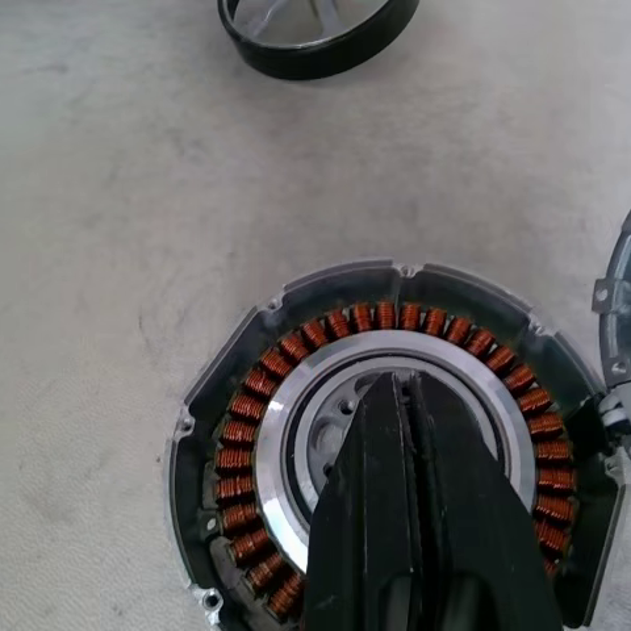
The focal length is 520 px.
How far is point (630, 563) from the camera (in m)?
0.12
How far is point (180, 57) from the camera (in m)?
0.21
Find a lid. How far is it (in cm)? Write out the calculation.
Location: (287, 38)
Edge pixels: (233, 40), (392, 40)
Size in the image = 392 - 233 = 159 px
Actual size ~ 6.1 cm
Distance = focal length * actual size / size in the image = 520 * 6.1 / 159 = 19.9 cm
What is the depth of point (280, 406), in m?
0.11
